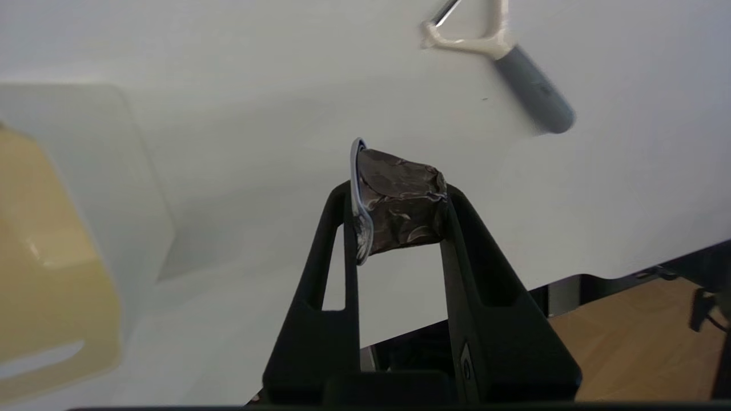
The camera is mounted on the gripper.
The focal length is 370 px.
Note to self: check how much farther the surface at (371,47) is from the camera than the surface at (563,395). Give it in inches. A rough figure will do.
8

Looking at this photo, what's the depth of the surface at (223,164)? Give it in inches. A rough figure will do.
10

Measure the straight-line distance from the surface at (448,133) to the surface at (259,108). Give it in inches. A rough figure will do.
6

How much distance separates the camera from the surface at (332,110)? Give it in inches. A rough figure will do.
10

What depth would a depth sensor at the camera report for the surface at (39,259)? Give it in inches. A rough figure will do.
9

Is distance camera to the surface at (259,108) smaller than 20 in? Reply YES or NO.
YES.

